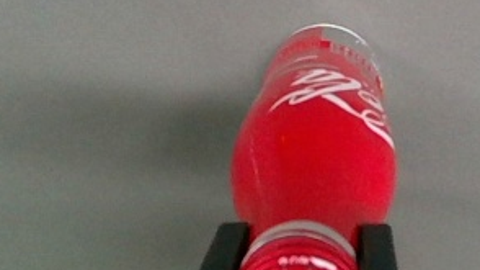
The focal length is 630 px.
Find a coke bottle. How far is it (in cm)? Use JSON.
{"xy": [315, 164], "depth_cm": 15.5}
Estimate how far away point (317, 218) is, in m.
0.139
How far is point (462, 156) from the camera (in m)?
0.304
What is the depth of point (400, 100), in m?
0.297
